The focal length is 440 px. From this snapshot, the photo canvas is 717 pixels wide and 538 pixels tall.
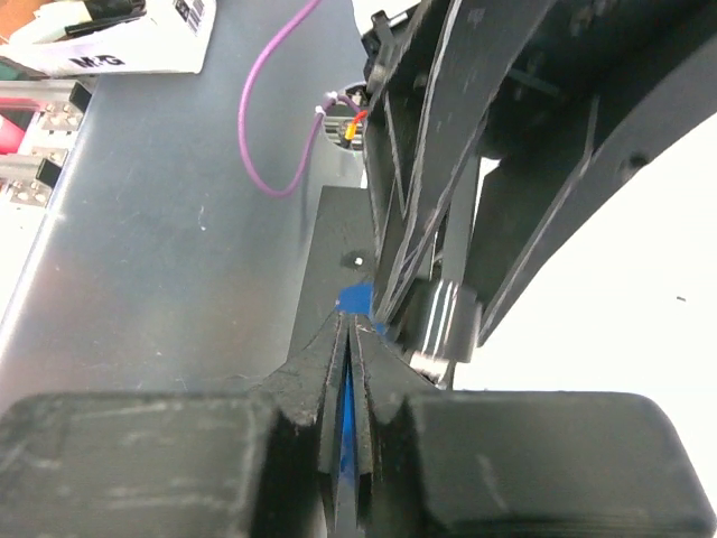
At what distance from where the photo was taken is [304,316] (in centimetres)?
46.0

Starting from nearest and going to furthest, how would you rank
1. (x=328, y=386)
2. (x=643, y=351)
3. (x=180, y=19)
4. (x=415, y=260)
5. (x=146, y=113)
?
(x=328, y=386)
(x=415, y=260)
(x=643, y=351)
(x=180, y=19)
(x=146, y=113)

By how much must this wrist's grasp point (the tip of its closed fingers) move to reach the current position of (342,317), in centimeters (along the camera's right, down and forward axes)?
(-0.1, -0.3, -1.2)

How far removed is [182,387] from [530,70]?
454 mm

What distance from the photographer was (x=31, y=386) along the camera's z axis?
1.627 feet

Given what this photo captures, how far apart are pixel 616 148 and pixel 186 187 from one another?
51.2 cm

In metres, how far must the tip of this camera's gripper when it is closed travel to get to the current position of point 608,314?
0.353

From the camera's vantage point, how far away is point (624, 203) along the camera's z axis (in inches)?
17.29

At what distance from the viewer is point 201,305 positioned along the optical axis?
48.8cm

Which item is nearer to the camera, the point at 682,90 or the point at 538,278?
the point at 682,90

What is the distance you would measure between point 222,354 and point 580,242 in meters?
0.384

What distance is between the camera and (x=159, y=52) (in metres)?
0.552

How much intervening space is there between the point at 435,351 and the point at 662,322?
14.50 inches

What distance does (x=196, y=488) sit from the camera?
0.097ft

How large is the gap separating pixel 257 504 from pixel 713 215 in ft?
1.726

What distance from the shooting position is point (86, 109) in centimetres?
61.8

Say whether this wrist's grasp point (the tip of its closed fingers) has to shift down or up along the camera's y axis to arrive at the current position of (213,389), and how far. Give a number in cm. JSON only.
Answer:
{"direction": "down", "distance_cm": 10.8}

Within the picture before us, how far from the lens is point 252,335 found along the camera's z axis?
0.466 meters

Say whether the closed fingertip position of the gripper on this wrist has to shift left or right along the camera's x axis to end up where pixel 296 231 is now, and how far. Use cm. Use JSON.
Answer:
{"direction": "left", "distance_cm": 6.4}

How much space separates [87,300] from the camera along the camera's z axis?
51.8 cm

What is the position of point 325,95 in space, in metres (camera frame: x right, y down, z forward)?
(-0.038, -0.213, 0.547)

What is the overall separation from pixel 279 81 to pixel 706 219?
0.501m

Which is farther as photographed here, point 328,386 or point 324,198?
point 324,198

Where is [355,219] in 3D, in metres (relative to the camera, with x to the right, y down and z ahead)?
(-0.001, -0.053, 0.483)

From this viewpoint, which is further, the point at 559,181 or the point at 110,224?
the point at 110,224

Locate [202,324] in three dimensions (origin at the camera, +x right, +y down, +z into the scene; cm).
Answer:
(-16.8, 6.2, 48.1)

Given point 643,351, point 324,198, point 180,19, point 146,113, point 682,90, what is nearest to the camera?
point 682,90
